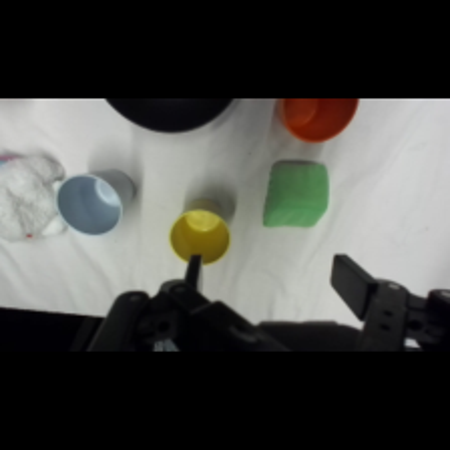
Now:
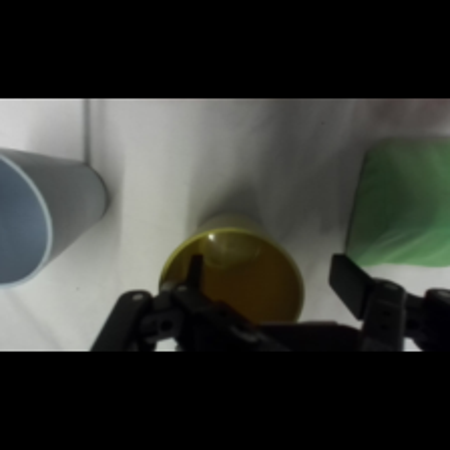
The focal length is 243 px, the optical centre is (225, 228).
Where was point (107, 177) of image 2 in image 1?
[134, 179]
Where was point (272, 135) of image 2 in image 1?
[224, 158]
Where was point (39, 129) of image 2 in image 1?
[95, 152]
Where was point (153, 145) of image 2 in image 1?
[160, 162]
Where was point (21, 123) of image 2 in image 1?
[84, 148]
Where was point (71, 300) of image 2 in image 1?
[112, 248]
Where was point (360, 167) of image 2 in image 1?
[270, 175]
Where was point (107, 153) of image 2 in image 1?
[134, 166]
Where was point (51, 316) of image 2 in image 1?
[99, 258]
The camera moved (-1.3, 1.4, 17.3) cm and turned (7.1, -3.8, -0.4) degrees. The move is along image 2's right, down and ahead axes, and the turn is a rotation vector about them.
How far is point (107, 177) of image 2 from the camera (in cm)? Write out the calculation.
Same point in image 1: (134, 179)
Lens distortion: small
With the camera's turn undone = (134, 179) rotated by (-7.1, 3.8, 0.4) degrees = (154, 210)
Disparity in x = 154 - 107 = 47 px
Pixels from centre = 154 - 225 = -71 px
Depth = (focal length · move right - pixels from centre · move ahead) / disparity = (243 · (-1.3) - (-71) · 17.3) / 47 = (-315.9 - (-1228.3)) / 47 = 912.4 / 47 = 19.4 cm
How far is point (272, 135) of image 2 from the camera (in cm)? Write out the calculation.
Same point in image 1: (224, 158)
Lens distortion: small
With the camera's turn undone = (224, 158) rotated by (-7.1, 3.8, 0.4) degrees = (240, 190)
Disparity in y = 190 - 135 = 55 px
Pixels from centre = 190 - 228 = -38 px
Depth = (focal length · move down - pixels from centre · move ahead) / disparity = (243 · 1.4 - (-38) · 17.3) / 55 = (340.2 - (-657.4)) / 55 = 997.6 / 55 = 18.1 cm
